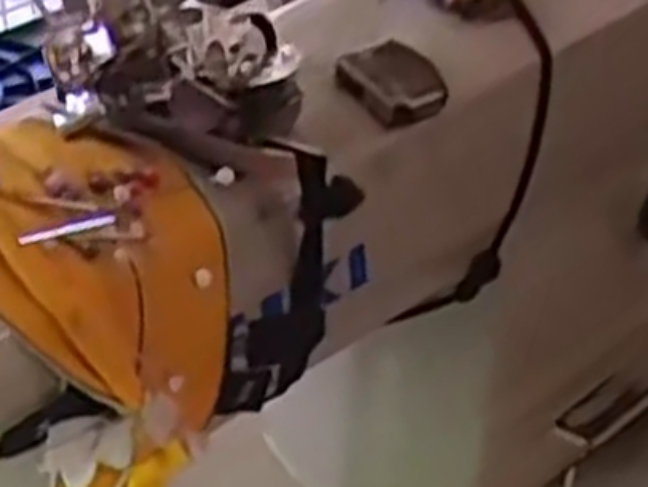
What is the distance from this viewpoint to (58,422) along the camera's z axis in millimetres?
261

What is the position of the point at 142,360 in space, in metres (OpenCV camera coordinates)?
(-0.042, 0.027, 0.276)

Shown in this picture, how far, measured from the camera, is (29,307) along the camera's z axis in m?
0.259

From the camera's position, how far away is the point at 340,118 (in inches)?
13.13

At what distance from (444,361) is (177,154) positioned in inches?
8.07

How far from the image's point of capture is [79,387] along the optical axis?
0.860 ft

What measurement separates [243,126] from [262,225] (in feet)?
0.083

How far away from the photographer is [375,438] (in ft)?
1.574

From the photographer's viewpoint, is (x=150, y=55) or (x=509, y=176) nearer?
(x=150, y=55)

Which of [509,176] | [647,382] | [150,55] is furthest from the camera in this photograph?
[647,382]

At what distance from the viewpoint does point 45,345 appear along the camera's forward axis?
25.9 cm

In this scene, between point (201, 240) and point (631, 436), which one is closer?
point (201, 240)

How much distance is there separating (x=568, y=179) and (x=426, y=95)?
13.3 cm

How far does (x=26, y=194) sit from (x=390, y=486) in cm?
24.7

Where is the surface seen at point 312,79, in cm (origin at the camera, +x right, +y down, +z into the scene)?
(-0.3, -4.6, 33.8)

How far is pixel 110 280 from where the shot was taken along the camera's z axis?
0.268 m

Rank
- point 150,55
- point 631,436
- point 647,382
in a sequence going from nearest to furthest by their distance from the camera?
1. point 150,55
2. point 647,382
3. point 631,436

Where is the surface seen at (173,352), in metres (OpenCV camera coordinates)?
(-0.035, 0.026, 0.283)

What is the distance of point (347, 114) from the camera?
13.15 inches

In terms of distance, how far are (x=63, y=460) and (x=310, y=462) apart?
240 millimetres

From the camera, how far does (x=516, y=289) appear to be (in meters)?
0.462

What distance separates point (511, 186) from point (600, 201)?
0.091m

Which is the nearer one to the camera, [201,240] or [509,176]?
[201,240]
